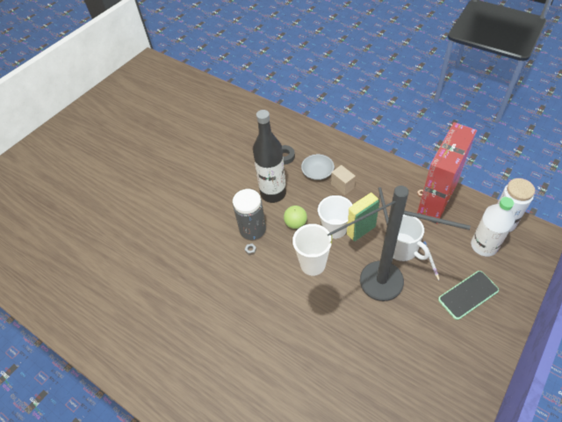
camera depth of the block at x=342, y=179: 1308 millimeters
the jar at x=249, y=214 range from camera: 1181 millimeters
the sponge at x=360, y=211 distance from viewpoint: 1076 millimeters
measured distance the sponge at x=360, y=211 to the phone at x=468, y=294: 346 millimeters
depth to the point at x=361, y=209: 1080 millimeters
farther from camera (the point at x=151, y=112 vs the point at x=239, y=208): the point at x=151, y=112
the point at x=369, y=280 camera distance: 1165 millimeters
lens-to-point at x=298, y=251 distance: 836 millimeters
